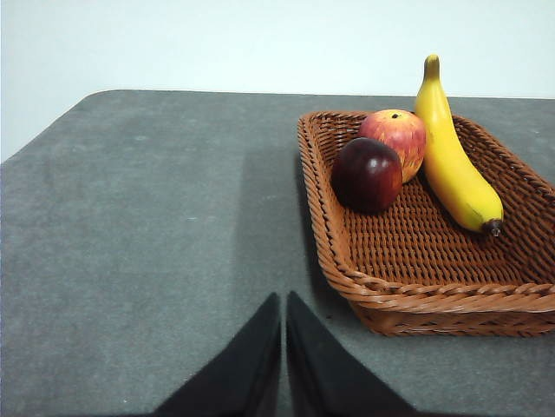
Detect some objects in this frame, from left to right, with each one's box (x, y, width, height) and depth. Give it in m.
1. brown wicker basket: [298, 111, 257, 224], 0.301 m
2. red apple: [331, 137, 71, 77], 0.332 m
3. red apple: [359, 109, 67, 74], 0.371 m
4. yellow banana: [415, 55, 88, 181], 0.328 m

